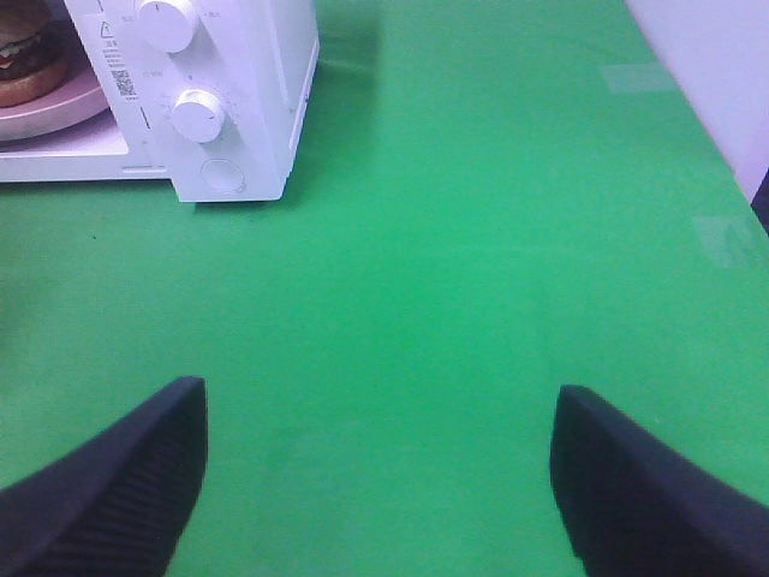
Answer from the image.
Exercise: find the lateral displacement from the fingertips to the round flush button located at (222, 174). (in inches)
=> left by 5.0 inches
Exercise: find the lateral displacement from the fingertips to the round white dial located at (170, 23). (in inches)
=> left by 5.3 inches
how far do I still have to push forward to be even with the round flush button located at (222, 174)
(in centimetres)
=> 40.2 centimetres
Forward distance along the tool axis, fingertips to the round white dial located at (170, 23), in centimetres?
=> 32.8 centimetres
